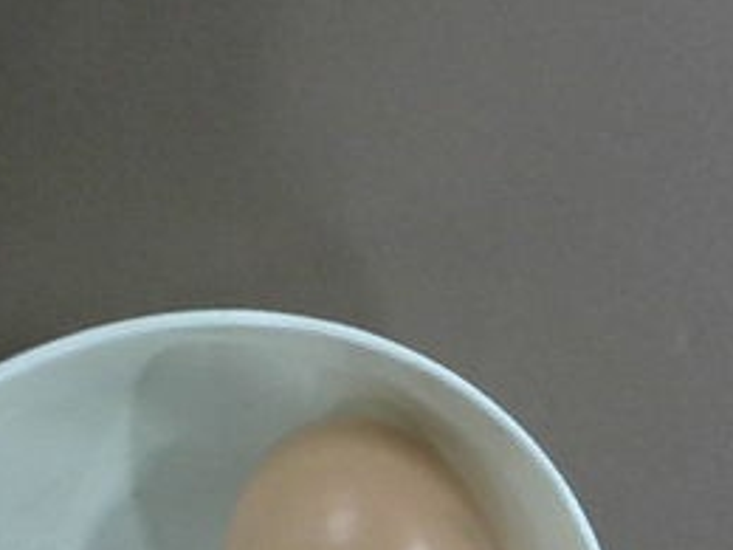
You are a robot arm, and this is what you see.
(1) Straight-line distance, the surface at (136,167) to the surface at (441,359)? No need to be exact.
Solution: roughly 62 mm
(2) Length of the straight line joining the surface at (539,424) and the surface at (590,385)? No need to be exact.
Solution: roughly 12 mm
(3) For this image, determine the depth of the surface at (136,167). No need to be exact.
Solution: roughly 208 mm
(4) How far apart are the surface at (43,52) and the surface at (675,263) in real space, point to point? No need to be exact.
Solution: roughly 118 mm
(5) i need the depth for the surface at (675,263)
No need to be exact.
Solution: roughly 240 mm
